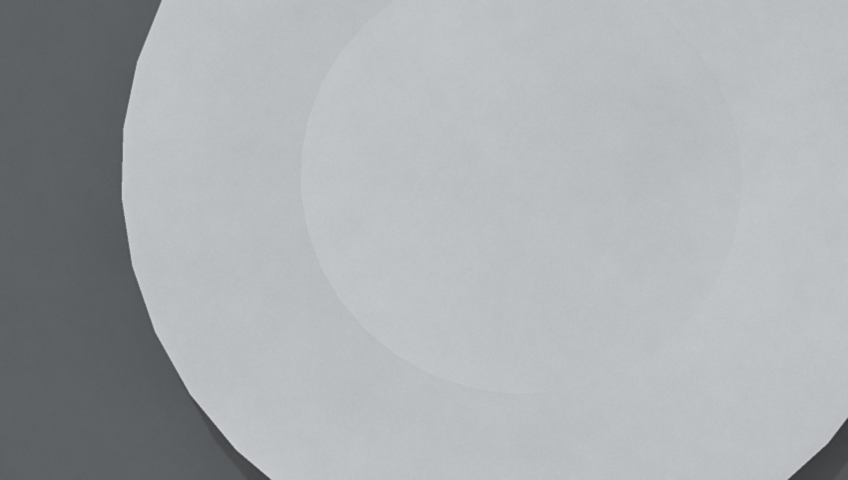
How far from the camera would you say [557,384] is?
377mm

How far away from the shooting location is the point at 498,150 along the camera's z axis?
15.25 inches

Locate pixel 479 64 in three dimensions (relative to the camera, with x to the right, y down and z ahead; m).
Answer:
(0.015, -0.046, 0.391)

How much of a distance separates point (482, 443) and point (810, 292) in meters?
0.090

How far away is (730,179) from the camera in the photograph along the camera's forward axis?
0.386 m

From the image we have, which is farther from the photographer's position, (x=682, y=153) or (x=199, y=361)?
(x=682, y=153)

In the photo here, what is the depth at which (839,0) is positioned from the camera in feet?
1.246

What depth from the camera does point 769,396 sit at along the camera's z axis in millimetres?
365

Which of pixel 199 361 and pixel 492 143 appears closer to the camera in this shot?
pixel 199 361

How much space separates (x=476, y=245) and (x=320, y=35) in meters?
0.069

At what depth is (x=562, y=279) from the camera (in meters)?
0.381

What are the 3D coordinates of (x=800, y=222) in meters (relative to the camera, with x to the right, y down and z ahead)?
(0.095, -0.004, 0.378)

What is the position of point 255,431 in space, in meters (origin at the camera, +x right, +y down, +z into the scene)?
(-0.041, 0.046, 0.360)

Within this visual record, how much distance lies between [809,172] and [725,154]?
0.022m

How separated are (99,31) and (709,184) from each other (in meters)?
0.166

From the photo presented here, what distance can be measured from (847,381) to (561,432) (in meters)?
0.070

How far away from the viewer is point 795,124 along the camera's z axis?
0.382 m

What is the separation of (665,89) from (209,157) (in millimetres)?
120

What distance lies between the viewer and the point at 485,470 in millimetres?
365

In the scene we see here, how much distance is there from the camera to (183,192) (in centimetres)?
37.4
